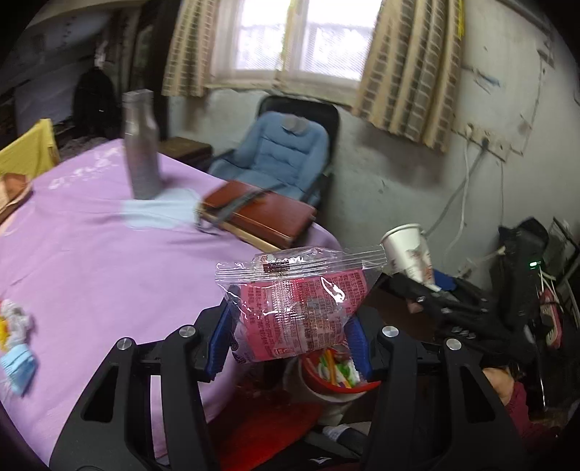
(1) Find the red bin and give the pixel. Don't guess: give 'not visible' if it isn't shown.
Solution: [341, 380]
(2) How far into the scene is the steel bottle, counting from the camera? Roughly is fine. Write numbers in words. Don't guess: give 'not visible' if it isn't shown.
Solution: Thirty-one centimetres
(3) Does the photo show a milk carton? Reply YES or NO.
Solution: NO
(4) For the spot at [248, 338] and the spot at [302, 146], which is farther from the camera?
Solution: The spot at [302, 146]
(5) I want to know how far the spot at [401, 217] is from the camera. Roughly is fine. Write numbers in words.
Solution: One hundred two centimetres
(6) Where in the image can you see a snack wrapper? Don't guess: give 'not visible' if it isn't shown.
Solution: [297, 304]
